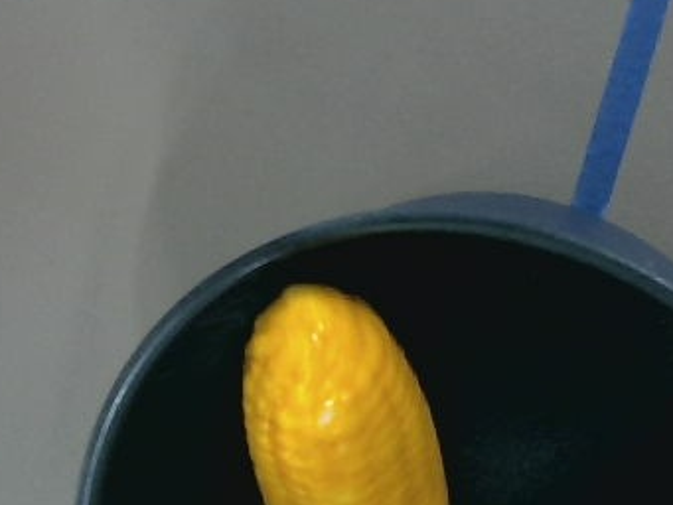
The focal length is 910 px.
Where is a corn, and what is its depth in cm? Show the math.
Pixel: (338, 423)
Endpoints: (254, 466), (435, 432)
Apparent size = √((435 - 254)² + (466 - 432)²) = 184 px
True size ≈ 4.6 cm
Distance = focal length × true size / apparent size = 910 × 4.6 / 184 = 22.8 cm
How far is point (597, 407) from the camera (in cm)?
26.3
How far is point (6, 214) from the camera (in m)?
0.32
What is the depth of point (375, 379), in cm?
22.0
